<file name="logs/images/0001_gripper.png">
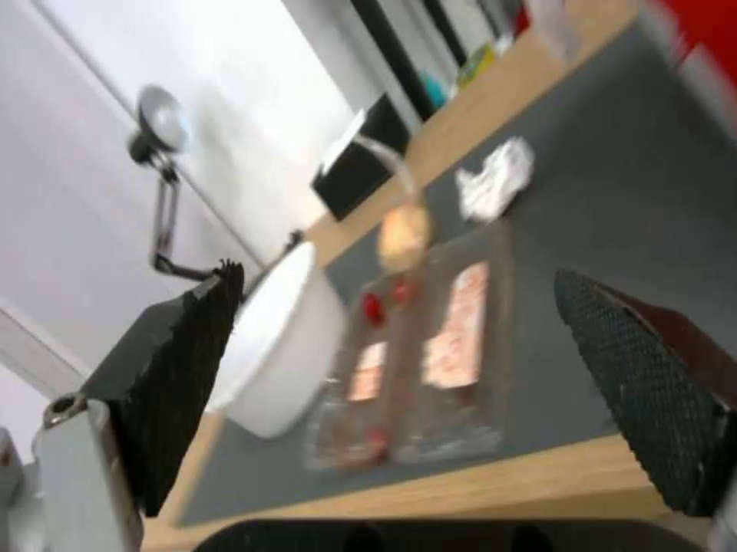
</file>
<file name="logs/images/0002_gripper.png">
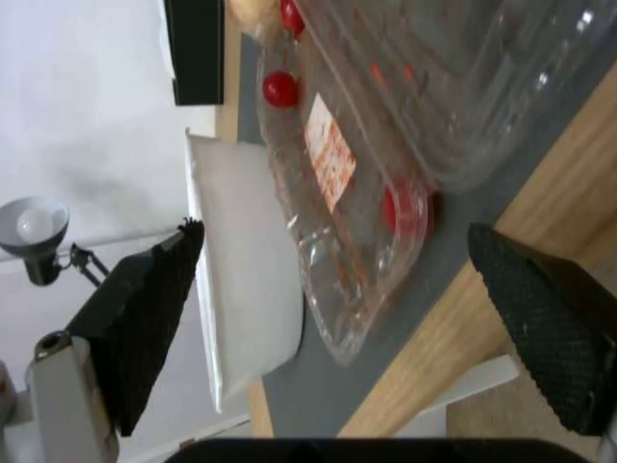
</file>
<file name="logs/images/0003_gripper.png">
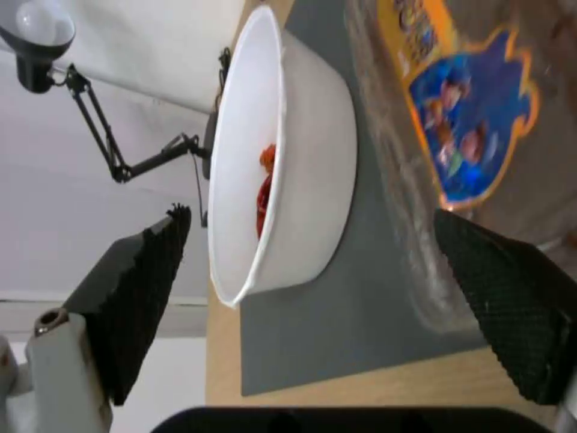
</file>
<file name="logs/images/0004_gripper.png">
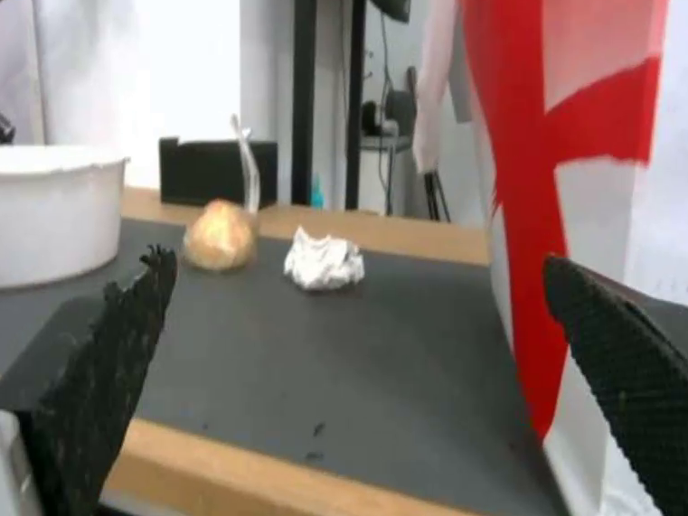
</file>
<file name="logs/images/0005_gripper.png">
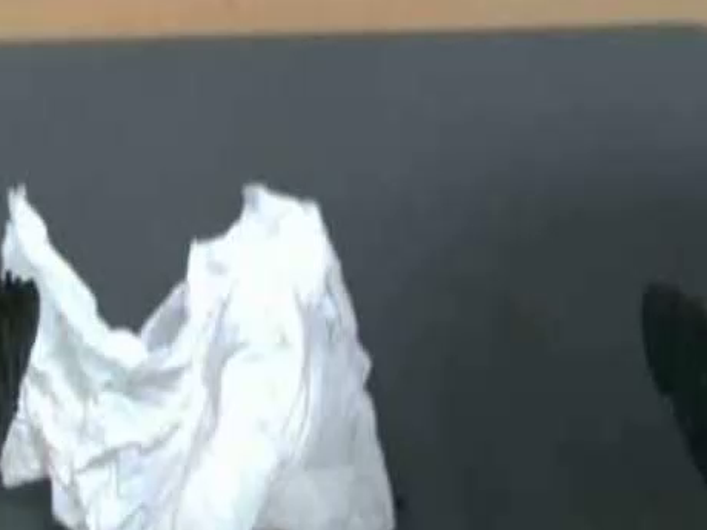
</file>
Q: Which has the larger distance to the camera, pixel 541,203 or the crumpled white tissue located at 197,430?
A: Pixel 541,203 is further away.
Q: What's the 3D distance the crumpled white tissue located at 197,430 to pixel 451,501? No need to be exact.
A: Roughly 6 centimetres in a straight line.
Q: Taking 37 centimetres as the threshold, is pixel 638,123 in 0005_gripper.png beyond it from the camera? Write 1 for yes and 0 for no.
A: 0
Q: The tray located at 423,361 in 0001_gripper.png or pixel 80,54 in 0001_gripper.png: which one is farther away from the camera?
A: Pixel 80,54 in 0001_gripper.png is more distant.
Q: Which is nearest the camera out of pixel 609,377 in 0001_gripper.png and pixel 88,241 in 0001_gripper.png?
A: Pixel 609,377 in 0001_gripper.png is closer to the camera.
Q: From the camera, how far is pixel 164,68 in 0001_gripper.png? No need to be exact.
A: 98 centimetres, roughly.
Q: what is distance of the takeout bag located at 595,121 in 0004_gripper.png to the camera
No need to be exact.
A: Approximately 19 centimetres.
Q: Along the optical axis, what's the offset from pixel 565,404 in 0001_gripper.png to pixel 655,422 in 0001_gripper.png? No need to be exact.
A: Close to -17 centimetres.
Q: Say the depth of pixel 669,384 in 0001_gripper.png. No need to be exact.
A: 8 centimetres from the camera.
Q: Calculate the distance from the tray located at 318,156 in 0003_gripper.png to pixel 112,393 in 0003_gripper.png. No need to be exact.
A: Roughly 19 centimetres.
